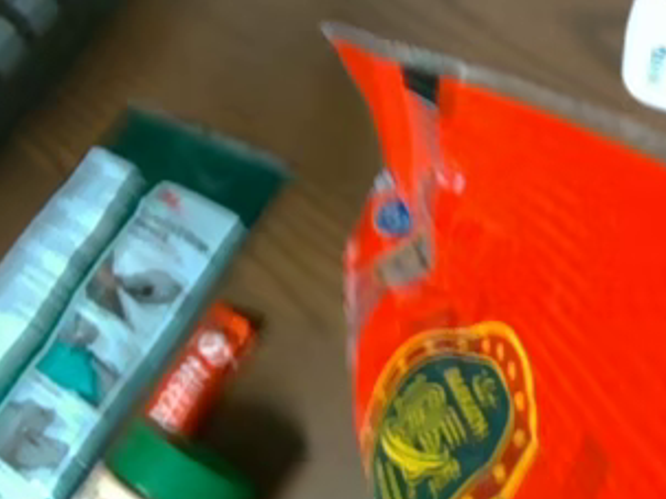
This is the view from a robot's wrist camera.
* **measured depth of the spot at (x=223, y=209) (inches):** 18
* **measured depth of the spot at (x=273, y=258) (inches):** 17
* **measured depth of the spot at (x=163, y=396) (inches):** 16
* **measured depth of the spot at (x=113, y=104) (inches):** 21
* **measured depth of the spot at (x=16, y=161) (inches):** 21
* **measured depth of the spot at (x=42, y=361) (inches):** 17
